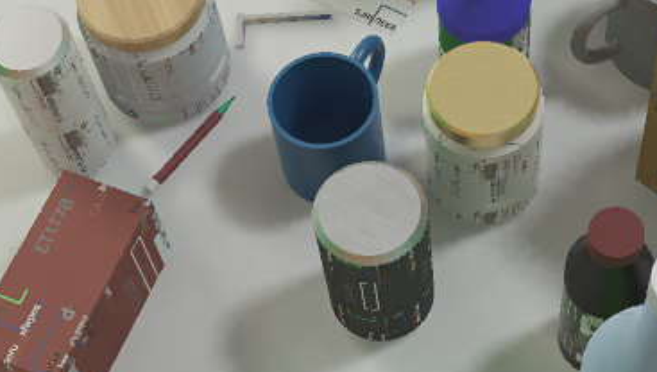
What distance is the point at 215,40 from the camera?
1.013 metres

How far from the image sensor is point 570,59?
104.9cm

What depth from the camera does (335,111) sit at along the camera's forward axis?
103.6 cm

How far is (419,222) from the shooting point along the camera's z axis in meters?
0.867

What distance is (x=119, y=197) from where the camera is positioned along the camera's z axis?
949mm

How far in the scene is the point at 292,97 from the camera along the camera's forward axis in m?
1.001
